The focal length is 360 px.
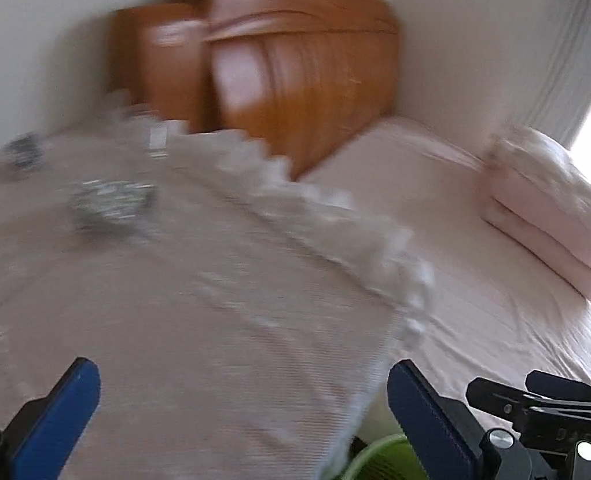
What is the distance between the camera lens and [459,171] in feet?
4.690

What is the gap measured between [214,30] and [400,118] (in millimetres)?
1334

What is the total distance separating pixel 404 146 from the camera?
1.427 m

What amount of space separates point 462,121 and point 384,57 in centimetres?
55.9

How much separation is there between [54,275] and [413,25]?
5.927 ft

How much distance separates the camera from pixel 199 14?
1.702 feet

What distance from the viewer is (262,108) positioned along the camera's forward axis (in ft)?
2.379

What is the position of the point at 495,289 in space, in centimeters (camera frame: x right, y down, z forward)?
(60.1, 13.1, 93.9)

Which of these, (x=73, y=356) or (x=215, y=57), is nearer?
(x=73, y=356)

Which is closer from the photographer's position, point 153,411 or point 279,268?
point 153,411

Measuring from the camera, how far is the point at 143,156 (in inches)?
17.58

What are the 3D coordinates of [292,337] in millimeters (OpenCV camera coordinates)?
(-2, 82, 293)

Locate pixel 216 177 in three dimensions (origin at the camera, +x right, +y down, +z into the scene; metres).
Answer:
(-0.093, -0.076, 0.419)

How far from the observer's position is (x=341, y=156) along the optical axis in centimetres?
121.9

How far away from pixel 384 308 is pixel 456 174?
1.269m

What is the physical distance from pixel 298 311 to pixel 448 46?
1692 millimetres

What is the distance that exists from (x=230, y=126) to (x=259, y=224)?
1.139 ft

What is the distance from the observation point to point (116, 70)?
0.497 meters

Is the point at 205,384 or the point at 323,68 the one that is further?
the point at 323,68

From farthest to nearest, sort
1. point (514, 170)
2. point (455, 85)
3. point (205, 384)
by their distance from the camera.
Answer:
1. point (455, 85)
2. point (514, 170)
3. point (205, 384)

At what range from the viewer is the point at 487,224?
46.58 inches

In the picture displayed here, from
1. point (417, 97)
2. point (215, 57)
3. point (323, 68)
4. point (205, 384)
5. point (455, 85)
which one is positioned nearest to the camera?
point (205, 384)

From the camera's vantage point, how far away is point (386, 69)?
1.389 m
